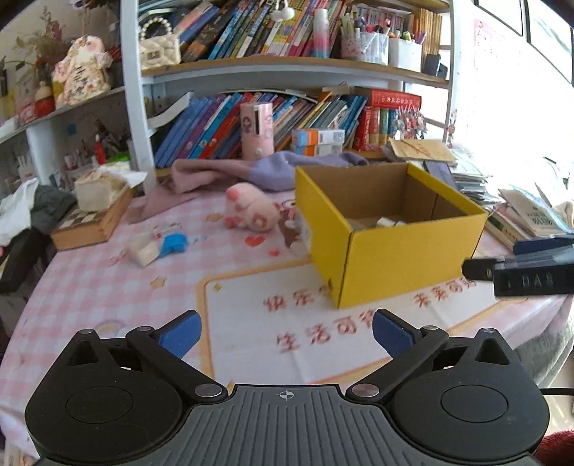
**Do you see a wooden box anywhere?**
yep

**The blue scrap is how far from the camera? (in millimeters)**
about 423 millimeters

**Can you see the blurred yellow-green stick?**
nope

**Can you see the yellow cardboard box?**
yep

